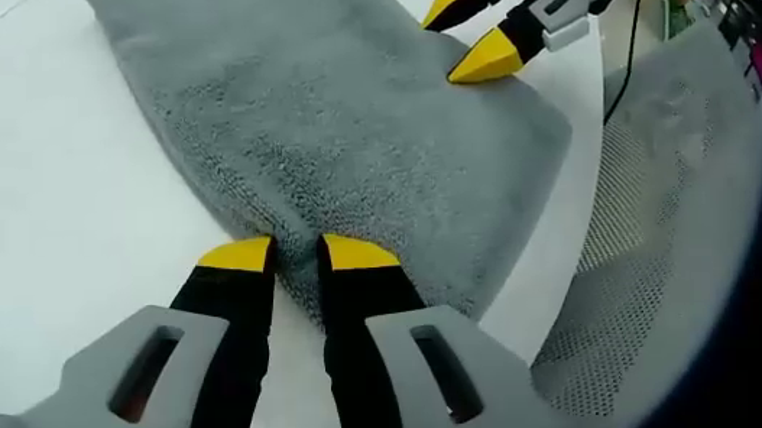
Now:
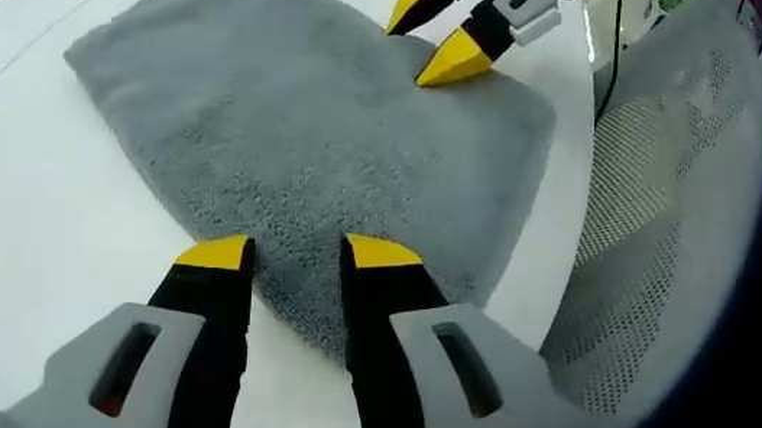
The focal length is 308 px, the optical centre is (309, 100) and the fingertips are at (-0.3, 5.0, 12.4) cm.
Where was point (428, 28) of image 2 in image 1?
[462, 28]
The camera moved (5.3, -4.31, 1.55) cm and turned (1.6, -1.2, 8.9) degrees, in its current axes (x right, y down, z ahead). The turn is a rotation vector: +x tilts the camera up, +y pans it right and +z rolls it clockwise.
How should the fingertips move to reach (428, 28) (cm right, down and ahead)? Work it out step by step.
Match in image 1: (462, 28)
Lens distortion: too large to triangulate
Depth by eye ≈ 23.9 cm
Right of the camera ≈ 10.0 cm
Down from the camera ≈ -6.0 cm
Offset = (right, down, depth) - fingertips = (10.0, -6.0, 23.9) - (-0.3, 5.0, 12.4) = (10.3, -11.0, 11.5) cm
Between the fingers? no
